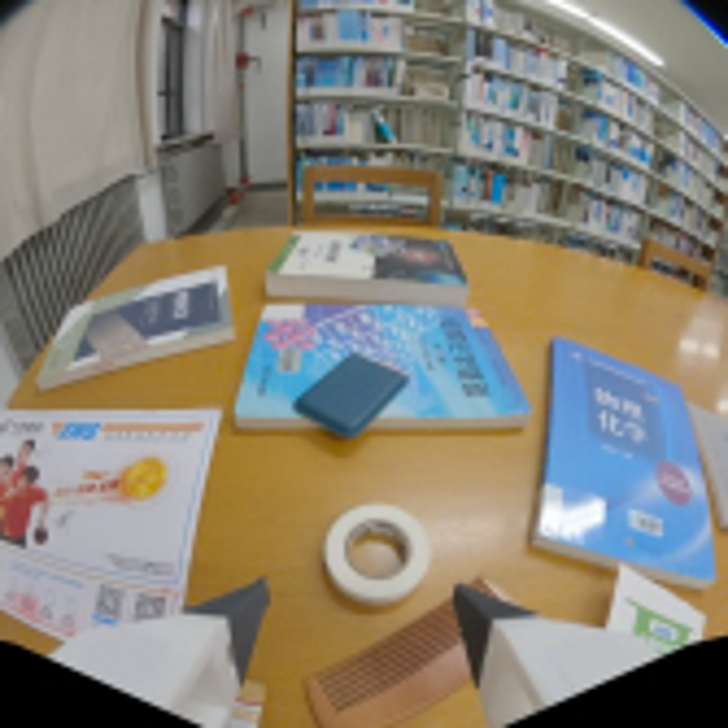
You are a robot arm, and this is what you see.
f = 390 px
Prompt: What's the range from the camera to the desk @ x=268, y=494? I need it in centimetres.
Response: About 25.5 cm

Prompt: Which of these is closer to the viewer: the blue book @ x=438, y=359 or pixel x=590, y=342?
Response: The blue book @ x=438, y=359

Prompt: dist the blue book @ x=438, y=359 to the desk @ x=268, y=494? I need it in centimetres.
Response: About 20.3 cm

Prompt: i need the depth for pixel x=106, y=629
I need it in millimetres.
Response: About 60 mm

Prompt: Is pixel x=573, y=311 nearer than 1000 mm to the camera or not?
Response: Yes

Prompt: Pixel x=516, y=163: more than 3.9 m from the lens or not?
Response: No

